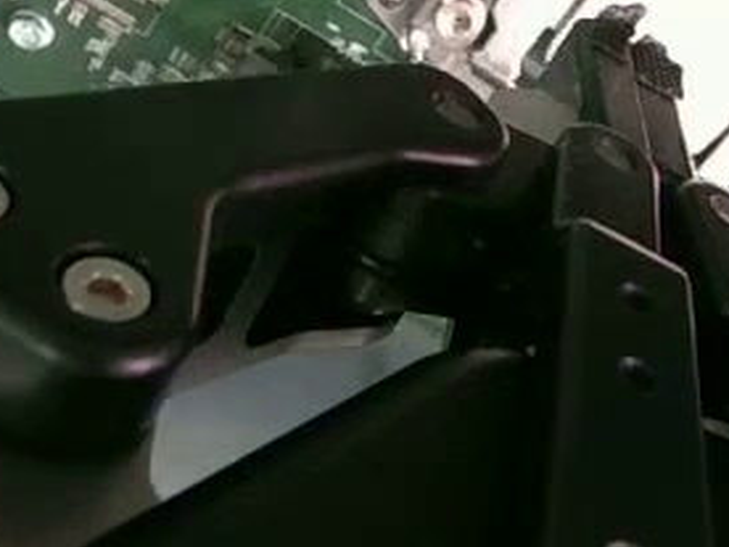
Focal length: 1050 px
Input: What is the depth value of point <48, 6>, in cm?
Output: 20.4
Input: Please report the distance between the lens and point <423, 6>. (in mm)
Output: 189
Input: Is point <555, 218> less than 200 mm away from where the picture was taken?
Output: Yes.
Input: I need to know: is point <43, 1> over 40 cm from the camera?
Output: No.
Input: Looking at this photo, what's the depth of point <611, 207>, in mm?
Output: 112
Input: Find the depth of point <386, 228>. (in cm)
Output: 11.0
